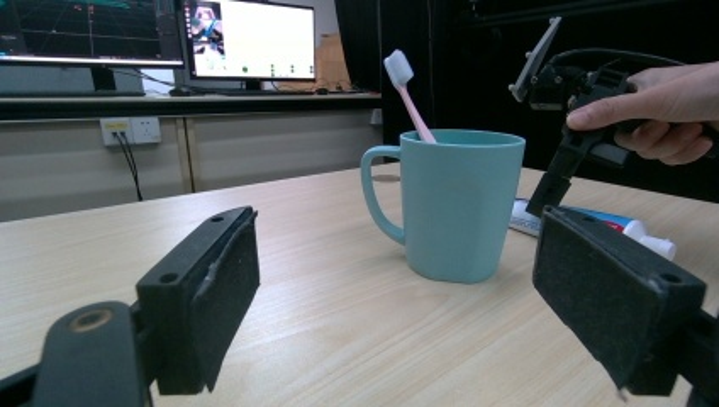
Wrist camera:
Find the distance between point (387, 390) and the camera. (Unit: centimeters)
17.2cm
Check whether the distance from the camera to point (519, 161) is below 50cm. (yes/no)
yes
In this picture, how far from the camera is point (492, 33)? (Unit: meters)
1.149m
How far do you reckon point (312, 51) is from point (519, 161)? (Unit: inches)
69.8in
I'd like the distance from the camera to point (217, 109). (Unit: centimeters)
104.8cm
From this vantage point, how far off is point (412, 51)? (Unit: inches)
54.5in
